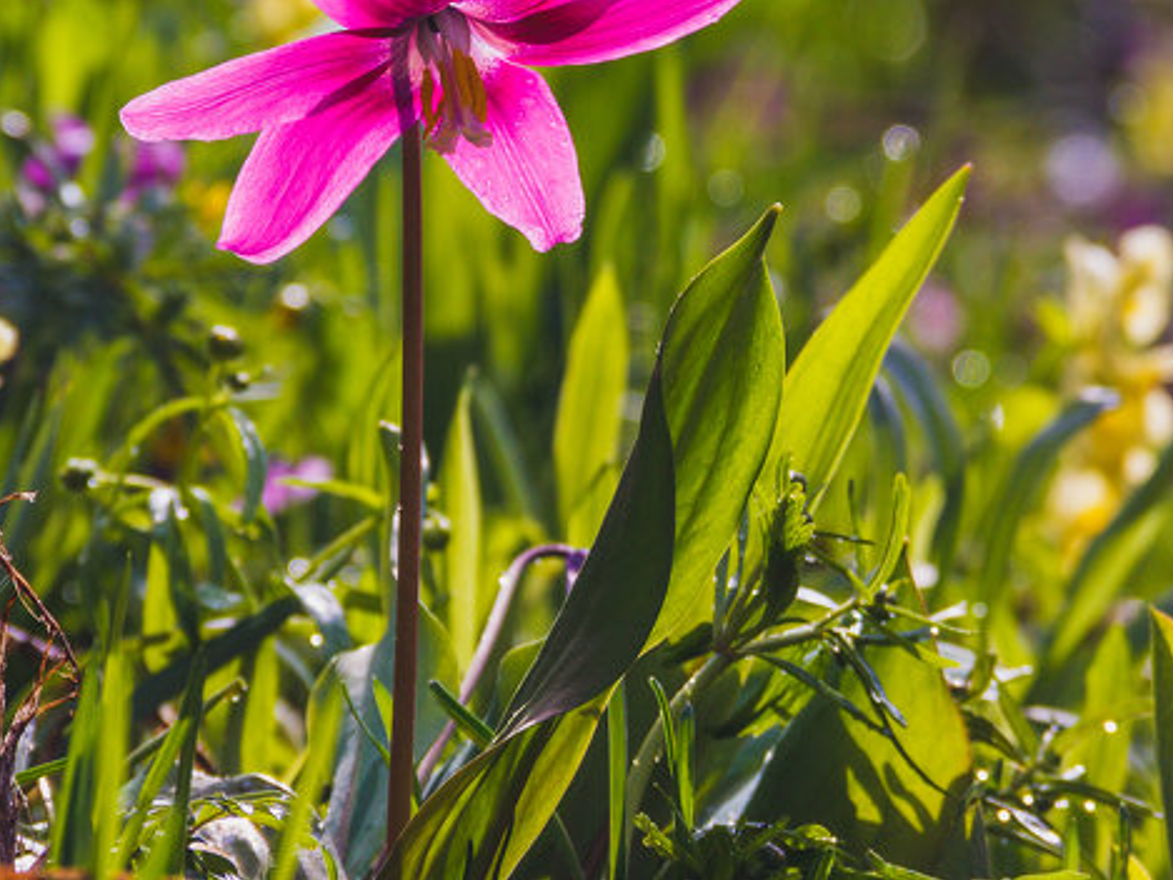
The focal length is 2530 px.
Please determine how far apart the flower stem at (408, 476) and pixel (171, 321) are. Report lengths in cm. Roughly is fine.
Answer: Roughly 11 cm
closer one? the flower stem / pixel (809, 778)
Answer: The flower stem
how far away is pixel (171, 321) from the camera in this shot
Report lengths in cm. Roughly is fine.
Answer: Roughly 35 cm
